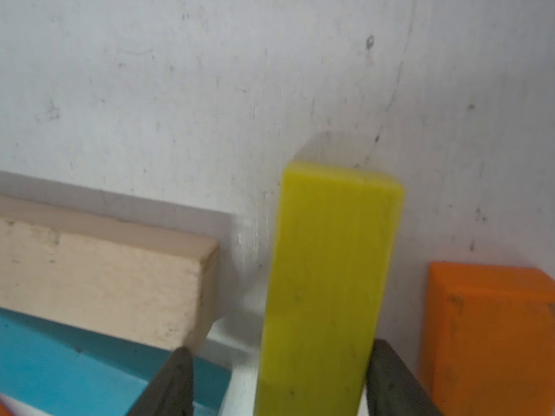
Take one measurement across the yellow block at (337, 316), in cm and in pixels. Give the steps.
Actual size ~ 2.8 cm
Edge pixels: (265, 307), (377, 321)
Size in pixels = sqrt((377 - 265)**2 + (321 - 307)**2) = 113 px
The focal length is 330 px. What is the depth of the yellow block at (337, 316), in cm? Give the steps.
Distance from the camera = focal length * actual size / size in pixels = 330 * 2.8 / 113 = 8.2 cm
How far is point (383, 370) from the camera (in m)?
0.081
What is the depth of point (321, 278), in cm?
8.3
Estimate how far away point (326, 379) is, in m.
0.087
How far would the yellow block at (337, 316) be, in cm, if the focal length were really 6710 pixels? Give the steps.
Distance from the camera = focal length * actual size / size in pixels = 6710 * 2.8 / 113 = 166.3 cm
